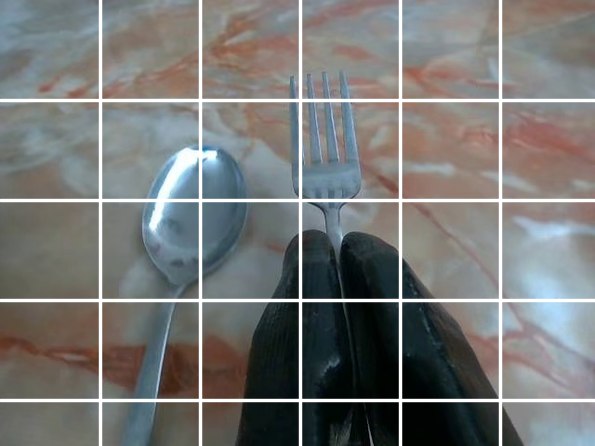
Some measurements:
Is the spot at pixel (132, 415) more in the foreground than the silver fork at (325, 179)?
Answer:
yes
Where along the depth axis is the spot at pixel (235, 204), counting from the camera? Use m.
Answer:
0.137
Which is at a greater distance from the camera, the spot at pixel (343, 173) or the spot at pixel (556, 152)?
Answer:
spot at pixel (556, 152)
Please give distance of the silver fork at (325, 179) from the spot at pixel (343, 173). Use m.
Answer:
0.007
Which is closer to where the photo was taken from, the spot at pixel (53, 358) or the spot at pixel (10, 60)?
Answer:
spot at pixel (53, 358)
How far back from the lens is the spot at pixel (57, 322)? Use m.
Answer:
0.119
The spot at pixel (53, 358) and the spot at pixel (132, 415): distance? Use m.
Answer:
0.034
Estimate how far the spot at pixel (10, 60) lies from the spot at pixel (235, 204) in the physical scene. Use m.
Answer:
0.215
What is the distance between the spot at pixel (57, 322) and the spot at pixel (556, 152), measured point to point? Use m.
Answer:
0.211
